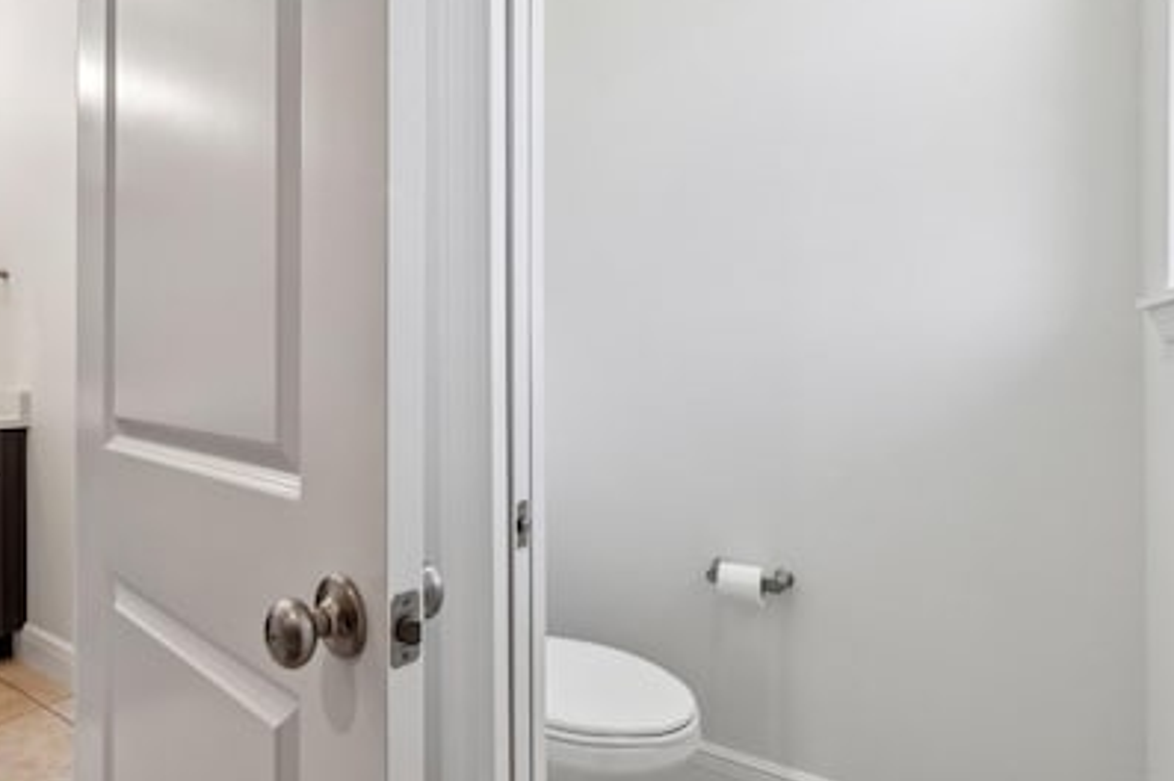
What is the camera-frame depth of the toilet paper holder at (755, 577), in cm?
164.0
